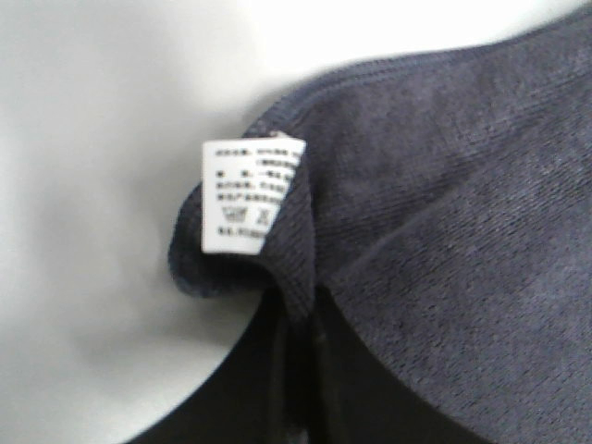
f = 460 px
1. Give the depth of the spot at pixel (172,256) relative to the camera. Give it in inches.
approx. 4.5 inches
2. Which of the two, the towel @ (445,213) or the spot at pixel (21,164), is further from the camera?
the towel @ (445,213)
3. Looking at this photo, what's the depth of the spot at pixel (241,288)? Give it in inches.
approx. 4.7 inches
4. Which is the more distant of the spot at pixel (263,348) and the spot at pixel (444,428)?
the spot at pixel (263,348)
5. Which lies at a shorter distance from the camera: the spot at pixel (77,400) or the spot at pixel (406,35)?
the spot at pixel (77,400)
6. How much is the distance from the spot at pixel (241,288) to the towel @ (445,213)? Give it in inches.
approx. 2.6 inches
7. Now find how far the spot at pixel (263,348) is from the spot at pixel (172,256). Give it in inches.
approx. 1.5 inches
